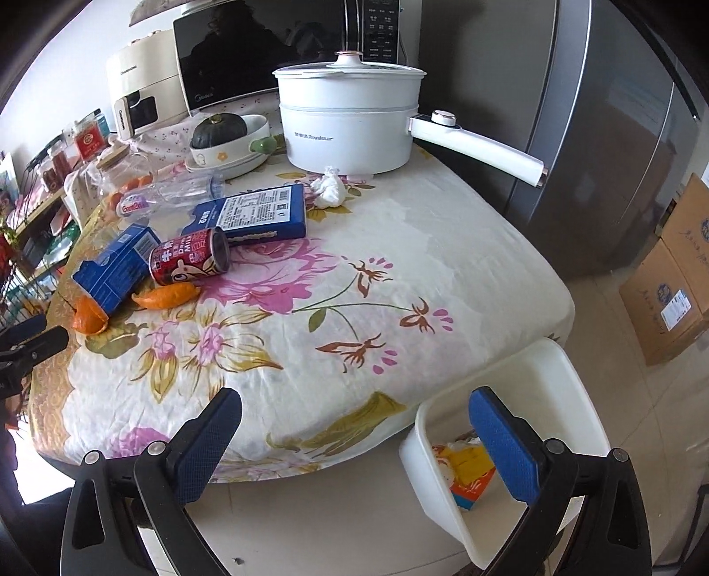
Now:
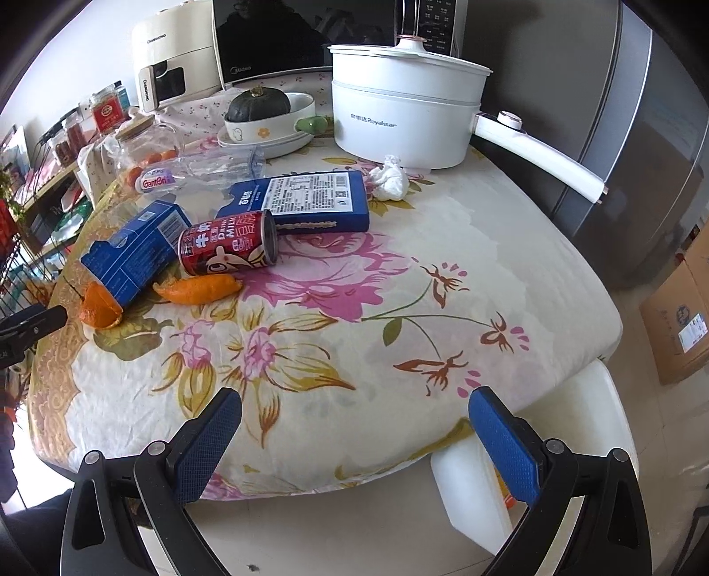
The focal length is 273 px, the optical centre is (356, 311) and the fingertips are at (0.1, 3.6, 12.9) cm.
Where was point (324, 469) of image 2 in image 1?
[257, 436]
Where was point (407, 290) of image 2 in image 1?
[334, 284]
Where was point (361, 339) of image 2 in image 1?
[290, 327]
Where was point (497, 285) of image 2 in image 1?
[423, 273]
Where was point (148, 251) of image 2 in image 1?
[127, 268]
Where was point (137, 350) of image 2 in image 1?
[120, 350]
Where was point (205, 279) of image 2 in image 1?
[170, 287]
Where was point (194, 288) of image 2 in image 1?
[162, 295]
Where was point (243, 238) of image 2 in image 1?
[197, 252]
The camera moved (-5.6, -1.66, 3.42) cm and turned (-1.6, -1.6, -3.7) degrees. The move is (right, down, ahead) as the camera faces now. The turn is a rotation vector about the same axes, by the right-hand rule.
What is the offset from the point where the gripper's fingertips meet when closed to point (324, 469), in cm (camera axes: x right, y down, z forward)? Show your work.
Match in image 1: (257, 436)
Lens distortion: too large to triangulate
Depth by eye ≈ 15.5 cm
Right of the camera ≈ -2.1 cm
Down from the camera ≈ 10.2 cm
Offset = (right, down, depth) − fingertips = (-2.1, 10.2, 15.5) − (0.1, 3.6, 12.9) = (-2.2, 6.6, 2.6) cm
Would closing now pinch that exact spot? no
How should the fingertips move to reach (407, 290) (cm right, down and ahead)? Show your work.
Match in image 1: (334, 284)
Lens distortion: small
Corrected for the turn = (334, 284) rotated by (1.6, 1.6, 3.7) degrees = (344, 275)
Parallax in x = 344 − 407 = -63 px
Pixels from centre = 344 − 356 = -12 px
Depth = (focal length × move right − pixels from centre × move ahead) ÷ parallax = (273 × (-5.6) − (-12) × 3.42) ÷ (-63) = (-1528.8 − (-41.04)) ÷ (-63) = -1487.76 ÷ (-63) = 23.6 cm
Right of the camera = (x − centre x) × depth ÷ focal length = (407 − 356) × 23.6 ÷ 273 = 4.4 cm
Down from the camera = (y − centre y) × depth ÷ focal length = (290 − 311) × 23.6 ÷ 273 = -1.8 cm
Offset = (right, down, depth) − fingertips = (4.4, -1.8, 23.6) − (0.1, 3.6, 12.9) = (4.3, -5.4, 10.7) cm
Would closing now pinch that exact spot? no
